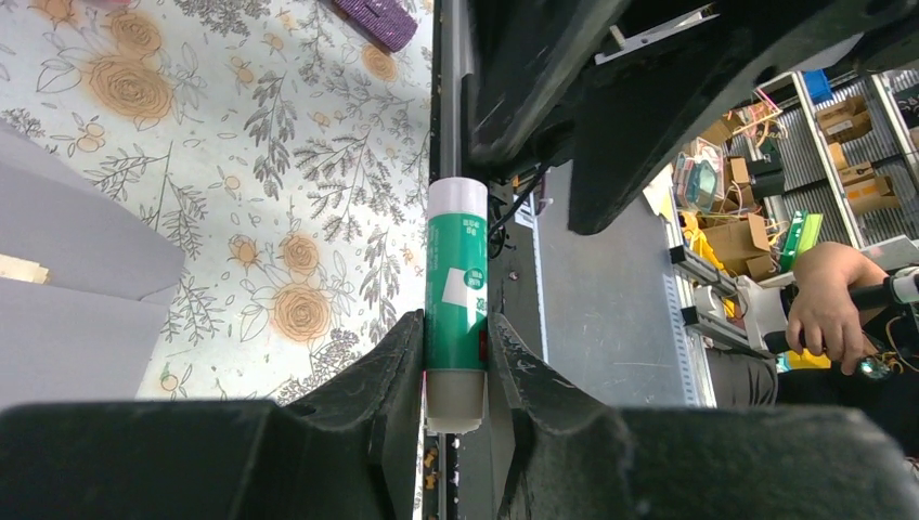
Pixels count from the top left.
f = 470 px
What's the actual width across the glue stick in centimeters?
around 1.9 cm
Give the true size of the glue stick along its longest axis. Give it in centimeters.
around 7.6 cm
